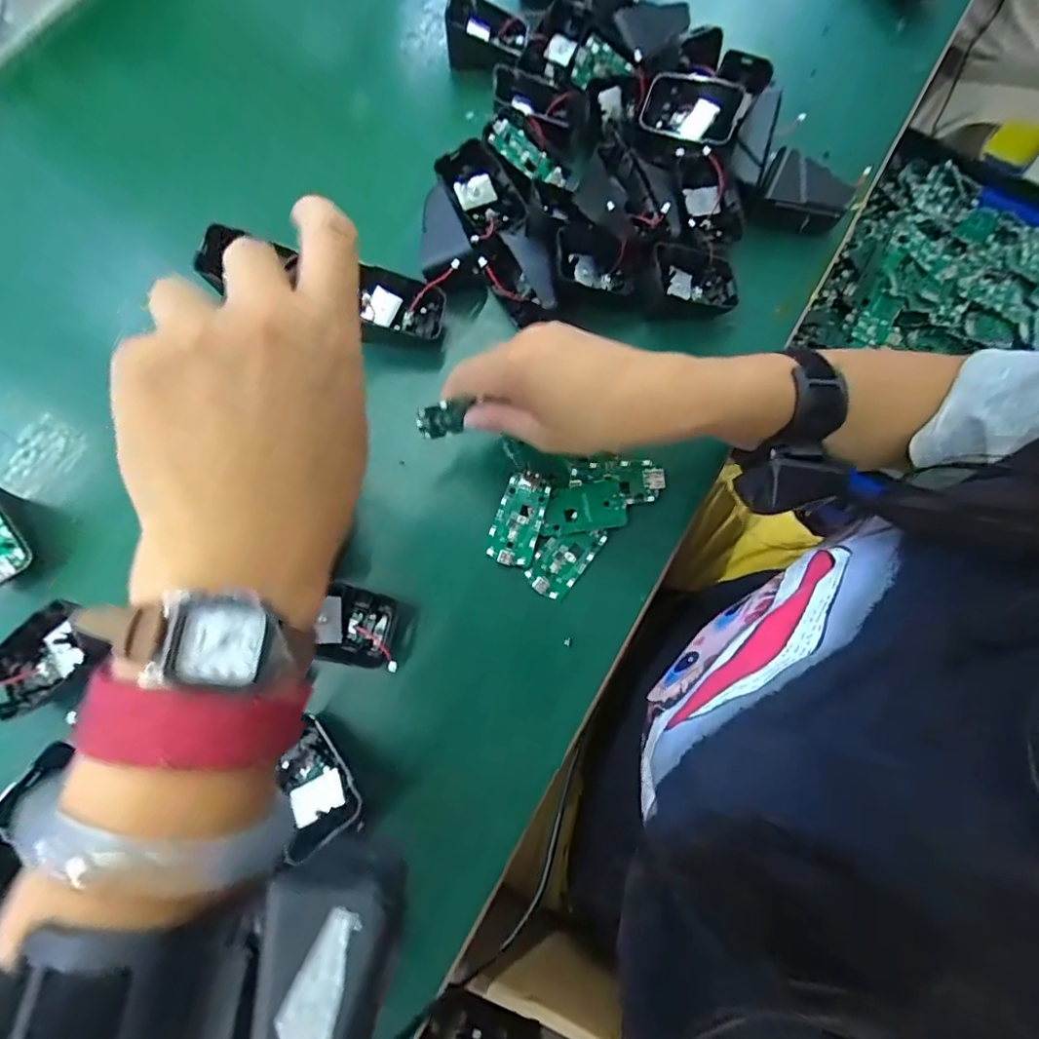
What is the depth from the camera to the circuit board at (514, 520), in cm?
36.0
